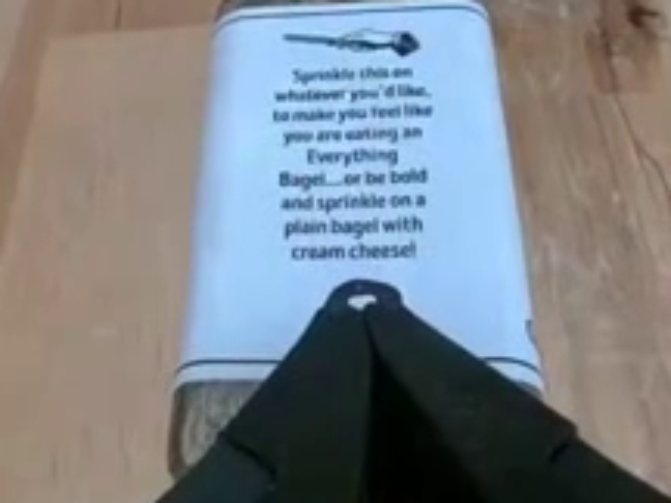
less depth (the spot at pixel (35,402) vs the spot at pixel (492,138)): spot at pixel (492,138)
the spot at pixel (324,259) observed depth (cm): 10.6
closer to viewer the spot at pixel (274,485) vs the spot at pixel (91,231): spot at pixel (274,485)
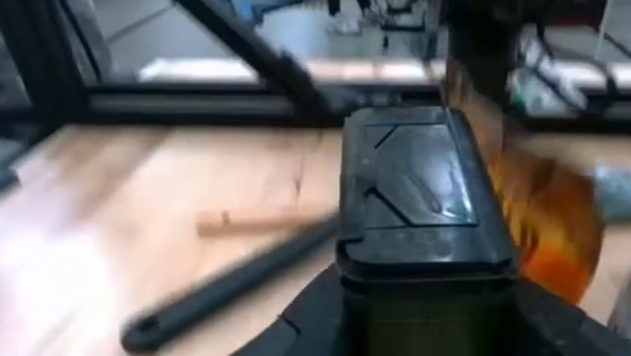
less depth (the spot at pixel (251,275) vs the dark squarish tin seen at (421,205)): dark squarish tin seen at (421,205)
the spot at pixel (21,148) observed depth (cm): 40.7
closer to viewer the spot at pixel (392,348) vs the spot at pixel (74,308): spot at pixel (392,348)
